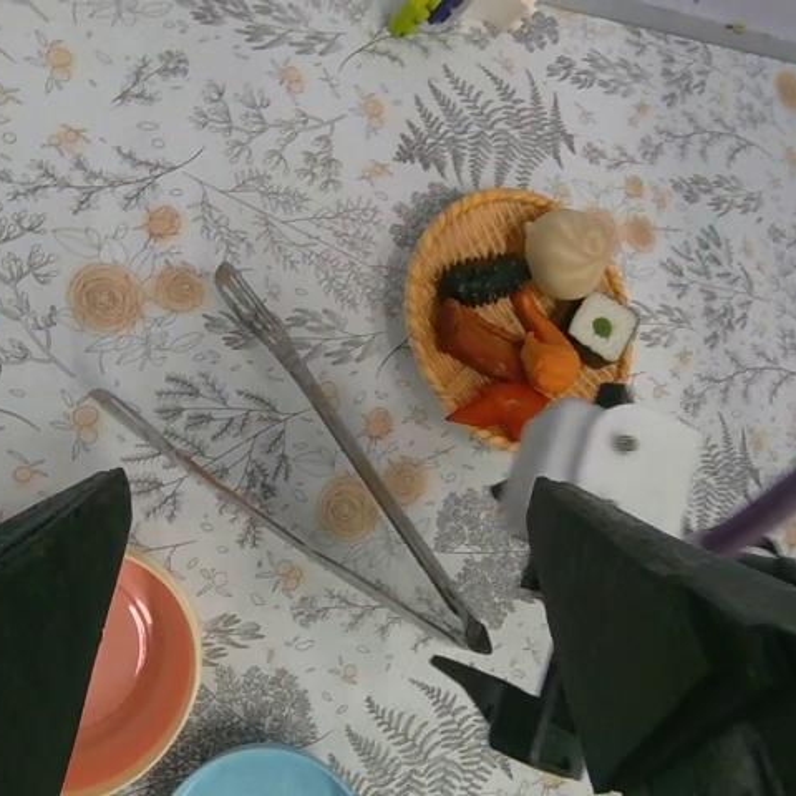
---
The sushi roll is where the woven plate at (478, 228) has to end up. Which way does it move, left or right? Right
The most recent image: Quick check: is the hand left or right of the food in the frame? Left
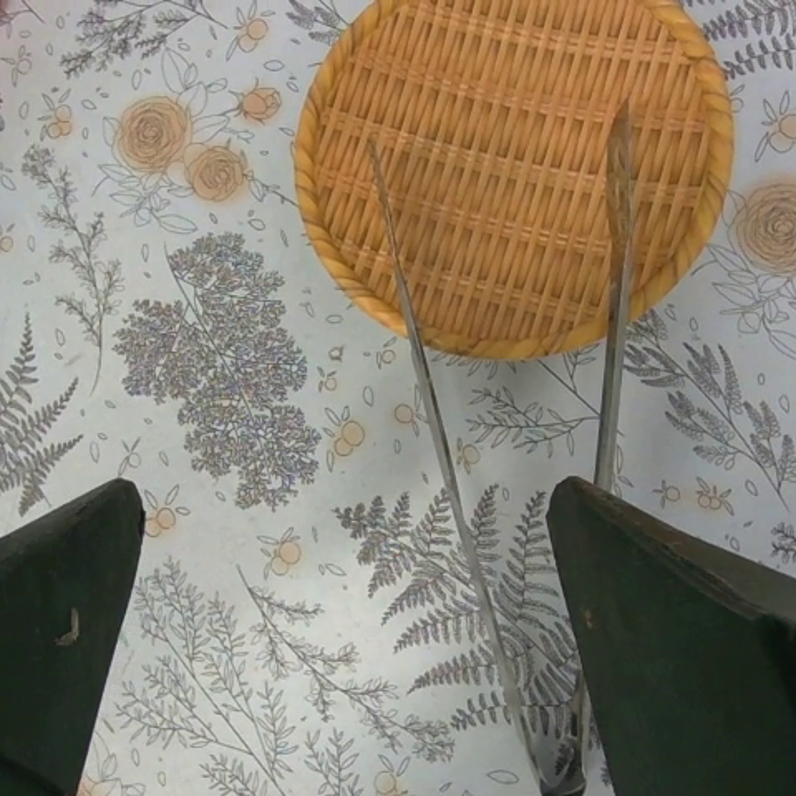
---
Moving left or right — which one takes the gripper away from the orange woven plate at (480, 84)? Left
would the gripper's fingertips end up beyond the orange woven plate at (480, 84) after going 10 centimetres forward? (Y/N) N
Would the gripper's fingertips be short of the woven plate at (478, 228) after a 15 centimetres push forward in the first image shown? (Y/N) Y
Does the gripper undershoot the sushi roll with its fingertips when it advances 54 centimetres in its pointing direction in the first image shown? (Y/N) N
